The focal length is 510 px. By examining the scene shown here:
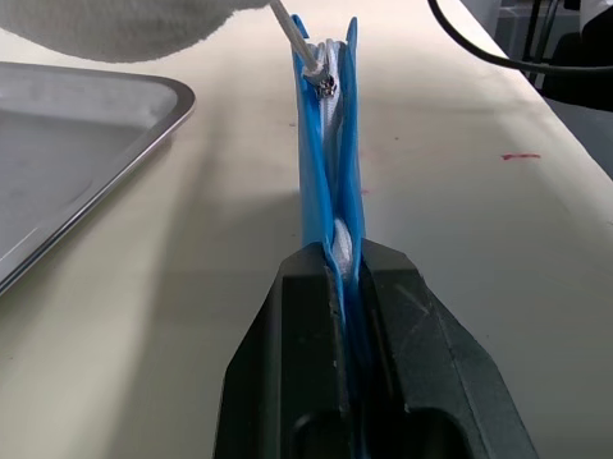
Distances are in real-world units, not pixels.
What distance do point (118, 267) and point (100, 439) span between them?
76 millimetres

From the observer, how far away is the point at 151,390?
0.161 meters

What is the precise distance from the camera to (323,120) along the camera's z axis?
0.111m

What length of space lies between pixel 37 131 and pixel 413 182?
236 millimetres

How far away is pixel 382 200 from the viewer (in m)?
0.241

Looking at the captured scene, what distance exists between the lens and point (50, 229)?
20.4cm

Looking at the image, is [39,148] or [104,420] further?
[39,148]

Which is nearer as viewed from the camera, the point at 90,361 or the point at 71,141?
the point at 90,361

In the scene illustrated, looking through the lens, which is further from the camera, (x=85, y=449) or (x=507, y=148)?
(x=507, y=148)

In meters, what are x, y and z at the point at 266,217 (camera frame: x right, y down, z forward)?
(-0.018, -0.005, 0.227)

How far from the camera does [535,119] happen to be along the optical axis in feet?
0.981

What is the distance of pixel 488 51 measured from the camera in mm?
382

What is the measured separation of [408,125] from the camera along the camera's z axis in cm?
30.0

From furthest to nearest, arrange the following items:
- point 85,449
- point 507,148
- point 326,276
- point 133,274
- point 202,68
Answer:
point 202,68 > point 507,148 > point 133,274 > point 85,449 > point 326,276

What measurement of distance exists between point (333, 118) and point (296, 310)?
57 mm

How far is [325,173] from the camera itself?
10.1 centimetres

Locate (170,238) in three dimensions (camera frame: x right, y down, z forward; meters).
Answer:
(-0.060, 0.004, 0.220)

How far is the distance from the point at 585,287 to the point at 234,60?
0.973ft

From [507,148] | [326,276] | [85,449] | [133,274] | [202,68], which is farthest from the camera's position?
[202,68]

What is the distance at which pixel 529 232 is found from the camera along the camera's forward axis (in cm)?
21.8

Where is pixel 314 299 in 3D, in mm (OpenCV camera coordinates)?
(1, 10, 72)

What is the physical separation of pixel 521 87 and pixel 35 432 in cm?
33.1

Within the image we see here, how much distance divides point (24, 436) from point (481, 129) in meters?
0.264
